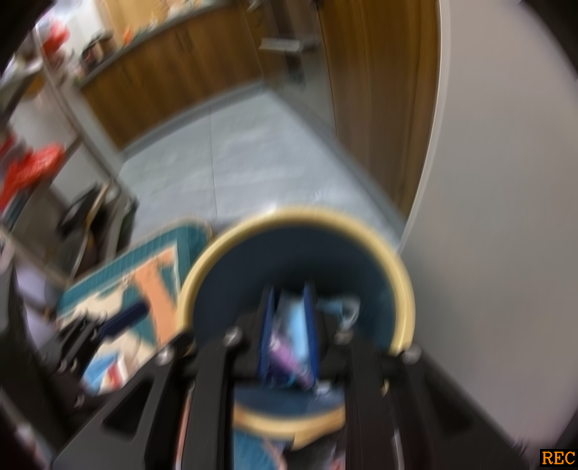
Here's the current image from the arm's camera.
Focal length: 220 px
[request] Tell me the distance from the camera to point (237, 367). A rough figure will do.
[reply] Approx. 67 mm
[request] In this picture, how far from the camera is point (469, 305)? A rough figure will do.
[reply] Approx. 148 mm
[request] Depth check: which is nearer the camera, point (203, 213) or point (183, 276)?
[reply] Point (183, 276)
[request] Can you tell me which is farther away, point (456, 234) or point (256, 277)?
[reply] Point (256, 277)
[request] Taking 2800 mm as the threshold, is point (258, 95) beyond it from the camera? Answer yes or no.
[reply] No
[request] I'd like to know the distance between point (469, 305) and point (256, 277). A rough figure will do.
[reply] Approx. 286 mm
